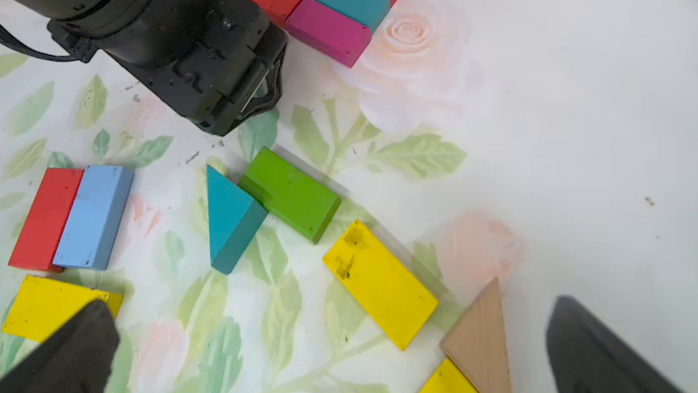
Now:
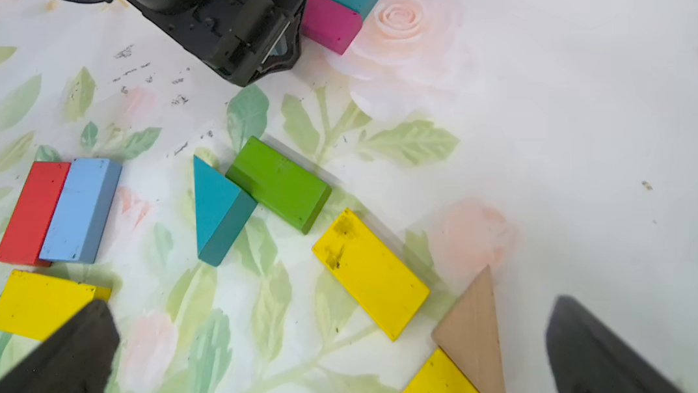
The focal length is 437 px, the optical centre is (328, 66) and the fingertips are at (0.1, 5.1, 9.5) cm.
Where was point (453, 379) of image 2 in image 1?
[461, 388]
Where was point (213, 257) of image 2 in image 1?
[225, 266]
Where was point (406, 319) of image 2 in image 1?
[415, 329]
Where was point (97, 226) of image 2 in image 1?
[110, 232]
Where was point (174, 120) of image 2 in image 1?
[185, 129]
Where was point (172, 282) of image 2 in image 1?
[184, 289]
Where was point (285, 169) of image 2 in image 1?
[296, 179]
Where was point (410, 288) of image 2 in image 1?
[419, 299]
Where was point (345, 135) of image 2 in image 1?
[354, 146]
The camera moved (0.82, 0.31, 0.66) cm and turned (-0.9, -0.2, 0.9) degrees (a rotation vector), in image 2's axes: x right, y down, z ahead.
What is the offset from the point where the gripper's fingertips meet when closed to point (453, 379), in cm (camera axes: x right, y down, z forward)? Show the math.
Same point in image 1: (461, 388)
Lens distortion: small
With the camera's turn undone = (461, 388) rotated by (0.9, 0.2, -0.9) degrees = (466, 376)
Disparity in x = 466 − 453 = 13 px
Pixels from centre = 466 − 328 = 138 px
Depth = (focal length × move right − pixels from centre × move ahead) / disparity = (437 × 0.82 − 138 × 0.66) / 13 = (358.34 − 91.08) / 13 = 267.26 / 13 = 20.6 cm
Right of the camera ≈ 5.8 cm
Down from the camera ≈ 13.7 cm
Offset = (right, down, depth) − fingertips = (5.8, 13.7, 20.6) − (0.1, 5.1, 9.5) = (5.7, 8.6, 11.1) cm
Between the fingers? no
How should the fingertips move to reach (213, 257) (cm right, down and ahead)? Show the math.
Same point in image 1: (225, 266)
Lens distortion: small
With the camera's turn undone = (225, 266) rotated by (0.9, 0.2, -0.9) degrees = (230, 259)
Disparity in x = 230 − 213 = 17 px
Pixels from centre = 230 − 328 = -98 px
Depth = (focal length × move right − pixels from centre × move ahead) / disparity = (437 × 0.82 − (-98) × 0.66) / 17 = (358.34 − (-64.68)) / 17 = 423.02 / 17 = 24.9 cm
Right of the camera ≈ -6.5 cm
Down from the camera ≈ 10.1 cm
Offset = (right, down, depth) − fingertips = (-6.5, 10.1, 24.9) − (0.1, 5.1, 9.5) = (-6.6, 5.0, 15.4) cm
Between the fingers? no
